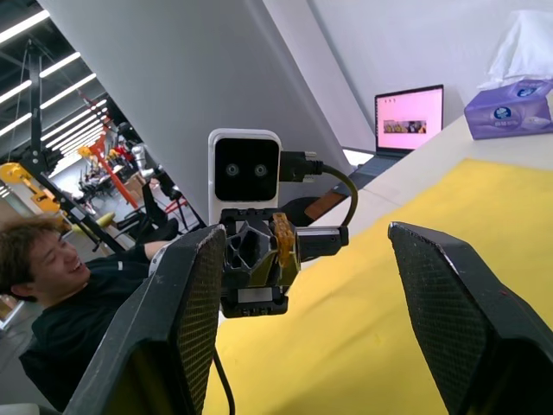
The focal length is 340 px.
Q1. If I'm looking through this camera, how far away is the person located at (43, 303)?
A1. 0.924 m

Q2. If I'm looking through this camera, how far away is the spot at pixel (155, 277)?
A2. 0.069 m

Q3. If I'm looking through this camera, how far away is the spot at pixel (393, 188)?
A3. 0.647 m

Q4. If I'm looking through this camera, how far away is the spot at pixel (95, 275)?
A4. 1.019 m

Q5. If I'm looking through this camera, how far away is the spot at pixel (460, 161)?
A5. 0.592 m

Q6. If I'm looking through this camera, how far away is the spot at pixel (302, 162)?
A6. 0.249 m

